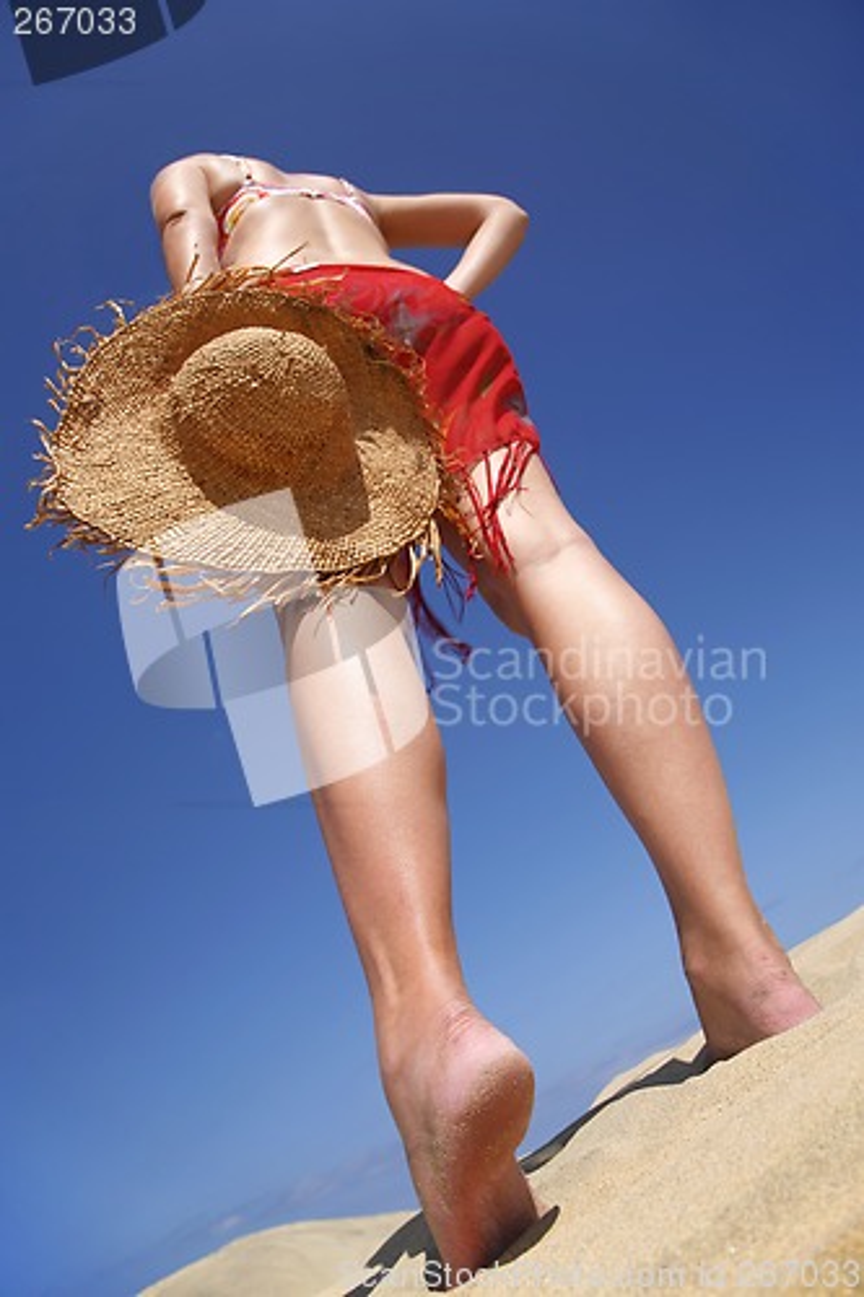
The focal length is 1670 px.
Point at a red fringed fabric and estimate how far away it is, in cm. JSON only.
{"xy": [450, 392], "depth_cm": 199.4}
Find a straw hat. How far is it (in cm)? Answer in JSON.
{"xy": [245, 444], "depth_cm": 184.2}
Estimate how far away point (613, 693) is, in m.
1.761
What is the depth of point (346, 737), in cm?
168.4
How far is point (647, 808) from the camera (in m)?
1.743
